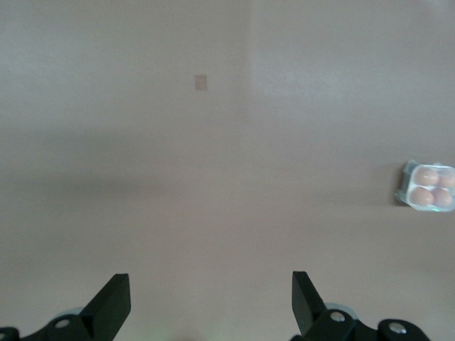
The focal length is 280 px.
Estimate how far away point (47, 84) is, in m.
0.52
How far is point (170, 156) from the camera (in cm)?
57.8
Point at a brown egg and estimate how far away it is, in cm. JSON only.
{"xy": [443, 198], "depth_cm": 60.2}
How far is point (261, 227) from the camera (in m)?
0.64
